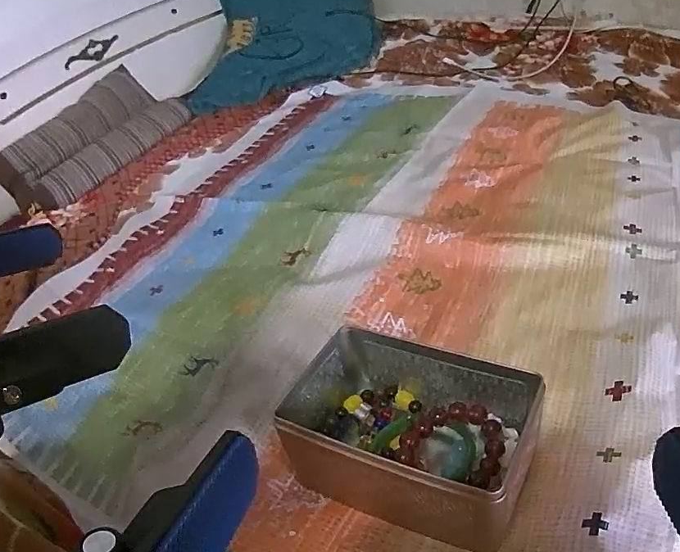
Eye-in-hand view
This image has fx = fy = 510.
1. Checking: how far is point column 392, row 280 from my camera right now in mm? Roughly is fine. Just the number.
472
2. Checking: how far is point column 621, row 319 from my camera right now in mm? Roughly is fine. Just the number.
373
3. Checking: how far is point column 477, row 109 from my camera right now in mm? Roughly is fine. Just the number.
757
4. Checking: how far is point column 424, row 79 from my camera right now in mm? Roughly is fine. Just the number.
924
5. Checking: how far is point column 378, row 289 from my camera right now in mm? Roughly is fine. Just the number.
460
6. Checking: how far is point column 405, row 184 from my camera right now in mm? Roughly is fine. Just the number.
611
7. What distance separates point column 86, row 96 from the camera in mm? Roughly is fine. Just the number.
922
